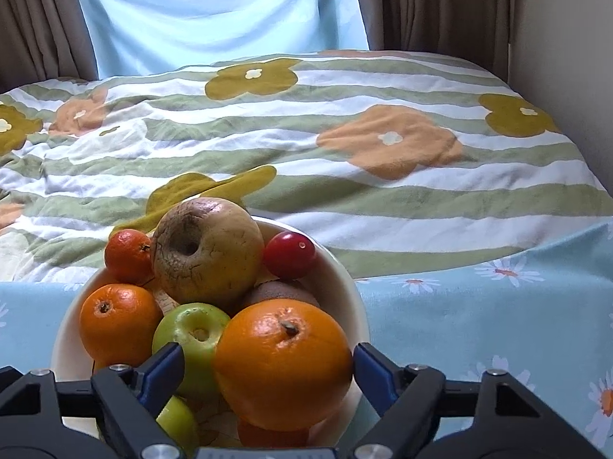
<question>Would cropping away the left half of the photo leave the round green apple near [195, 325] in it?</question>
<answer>no</answer>
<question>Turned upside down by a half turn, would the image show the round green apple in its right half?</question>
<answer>yes</answer>
